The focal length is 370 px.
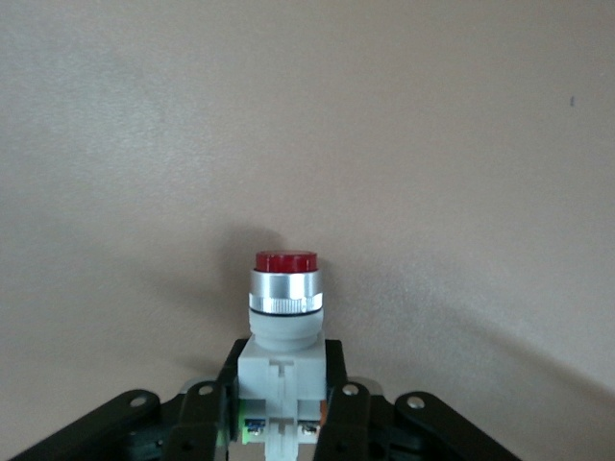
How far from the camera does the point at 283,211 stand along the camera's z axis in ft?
0.539

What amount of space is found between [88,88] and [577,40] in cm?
22.4

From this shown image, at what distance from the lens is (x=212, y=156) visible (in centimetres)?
15.8

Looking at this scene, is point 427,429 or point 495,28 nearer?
point 427,429

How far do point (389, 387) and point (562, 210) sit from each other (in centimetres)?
12.3

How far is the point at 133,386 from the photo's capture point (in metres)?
0.160

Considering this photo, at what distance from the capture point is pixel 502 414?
0.187m

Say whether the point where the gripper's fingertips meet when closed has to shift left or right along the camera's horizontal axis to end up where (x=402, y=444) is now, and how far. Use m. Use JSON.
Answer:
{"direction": "right", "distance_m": 0.036}

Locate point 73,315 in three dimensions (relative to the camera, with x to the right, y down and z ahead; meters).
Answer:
(-0.099, 0.034, 0.154)

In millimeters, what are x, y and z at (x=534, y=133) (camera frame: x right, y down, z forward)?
(109, -50, 180)

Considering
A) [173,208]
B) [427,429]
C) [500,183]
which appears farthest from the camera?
[500,183]

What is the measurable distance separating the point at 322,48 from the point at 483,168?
93mm

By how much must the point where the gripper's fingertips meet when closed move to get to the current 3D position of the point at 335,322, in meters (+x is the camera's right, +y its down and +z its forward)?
(0.022, -0.022, 0.007)

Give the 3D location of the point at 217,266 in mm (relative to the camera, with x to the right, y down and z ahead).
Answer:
(-40, 14, 161)

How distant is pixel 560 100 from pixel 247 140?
15.3 cm

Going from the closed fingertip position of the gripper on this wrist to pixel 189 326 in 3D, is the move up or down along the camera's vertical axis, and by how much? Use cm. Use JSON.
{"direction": "up", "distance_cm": 2.3}

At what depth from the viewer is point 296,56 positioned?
0.161m

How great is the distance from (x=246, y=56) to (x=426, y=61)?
81mm

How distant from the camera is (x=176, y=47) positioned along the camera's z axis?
0.153 m

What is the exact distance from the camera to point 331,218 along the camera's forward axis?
0.550 feet

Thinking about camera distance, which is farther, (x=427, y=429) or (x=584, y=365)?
(x=584, y=365)

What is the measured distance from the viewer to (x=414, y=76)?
0.169 metres

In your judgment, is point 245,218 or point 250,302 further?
point 245,218

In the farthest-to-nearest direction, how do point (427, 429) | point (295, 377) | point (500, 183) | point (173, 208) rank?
point (500, 183) → point (173, 208) → point (295, 377) → point (427, 429)

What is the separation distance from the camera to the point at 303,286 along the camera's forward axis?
0.438 feet

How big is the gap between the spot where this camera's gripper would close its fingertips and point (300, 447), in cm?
3.5

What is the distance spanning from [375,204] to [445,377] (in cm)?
9.2
